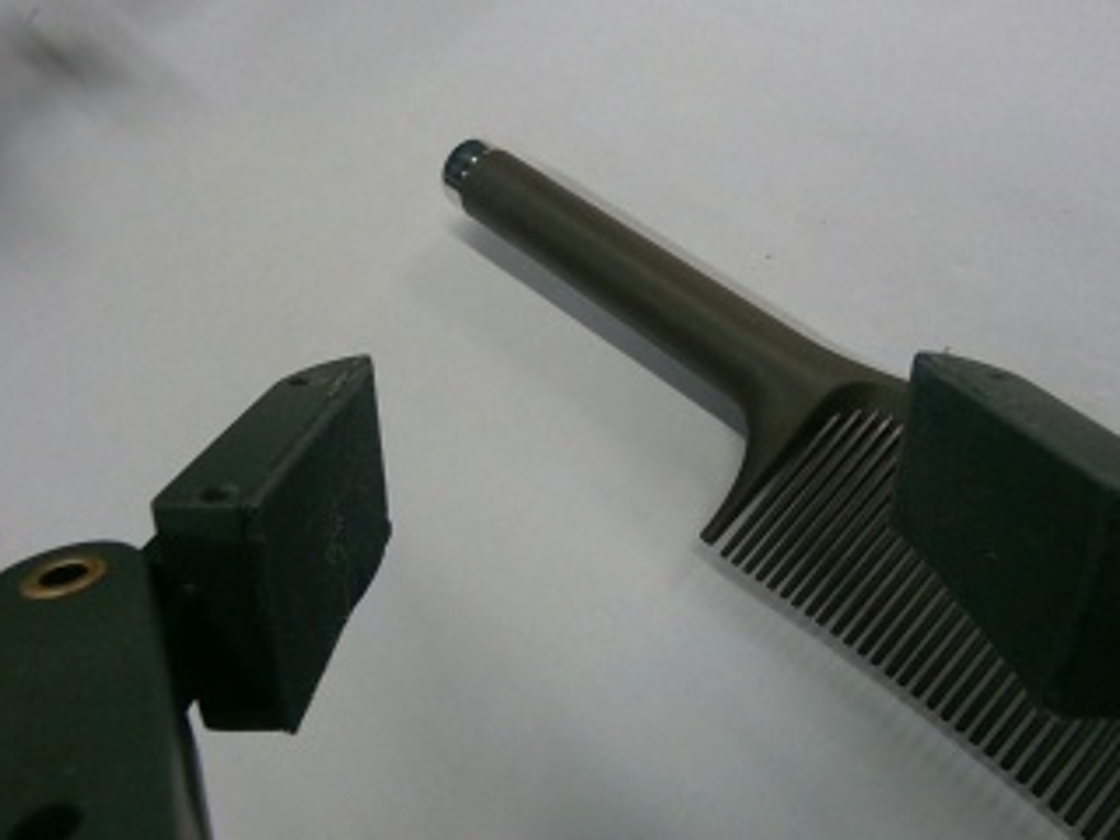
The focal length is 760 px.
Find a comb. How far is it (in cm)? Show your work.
Location: (803, 533)
Opposite edges: (746, 574), (897, 381)
Span in pixels = √((897 − 746)² + (574 − 381)²) = 245 px
True span ≈ 4.6 cm
Depth = focal length × true span ÷ span in pixels = 760 × 4.6 ÷ 245 = 14.3 cm
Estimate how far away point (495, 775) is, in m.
0.141
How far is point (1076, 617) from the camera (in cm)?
7.2
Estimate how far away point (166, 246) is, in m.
0.247
